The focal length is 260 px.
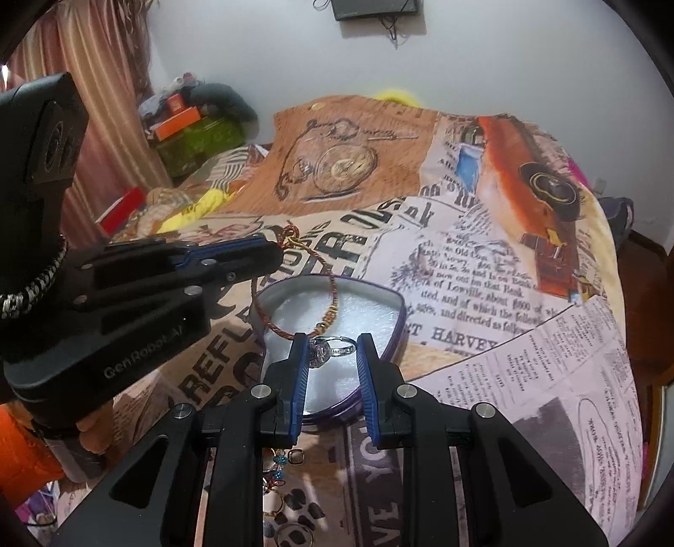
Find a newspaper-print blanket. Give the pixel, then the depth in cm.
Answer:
[485, 269], 18.6 cm

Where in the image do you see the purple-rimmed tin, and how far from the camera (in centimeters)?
[396, 301], 15.6 centimeters

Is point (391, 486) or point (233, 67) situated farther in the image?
point (233, 67)

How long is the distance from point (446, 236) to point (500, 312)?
8.8 centimetres

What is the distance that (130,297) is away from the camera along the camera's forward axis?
7.5 centimetres

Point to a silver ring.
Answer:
(333, 349)

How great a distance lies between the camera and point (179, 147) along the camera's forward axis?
49.17 inches

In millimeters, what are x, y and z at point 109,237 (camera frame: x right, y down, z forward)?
(-944, -178, 818)

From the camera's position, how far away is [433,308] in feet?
0.583

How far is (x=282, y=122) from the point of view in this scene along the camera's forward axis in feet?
1.856

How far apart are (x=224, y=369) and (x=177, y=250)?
9.0 cm

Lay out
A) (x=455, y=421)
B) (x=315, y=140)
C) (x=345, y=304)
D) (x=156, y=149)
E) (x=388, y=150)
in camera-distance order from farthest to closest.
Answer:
(x=156, y=149)
(x=315, y=140)
(x=388, y=150)
(x=345, y=304)
(x=455, y=421)

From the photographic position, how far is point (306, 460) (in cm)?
12.2

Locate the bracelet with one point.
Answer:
(333, 282)

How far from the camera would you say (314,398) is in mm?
128

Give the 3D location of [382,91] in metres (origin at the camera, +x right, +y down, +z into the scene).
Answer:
(0.272, -0.943, 1.044)

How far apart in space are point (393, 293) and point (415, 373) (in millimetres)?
54

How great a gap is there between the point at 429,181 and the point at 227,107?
1494 mm

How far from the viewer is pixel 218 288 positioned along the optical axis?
0.348ft

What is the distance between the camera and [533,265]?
0.180 m

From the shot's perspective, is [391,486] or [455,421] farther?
[391,486]
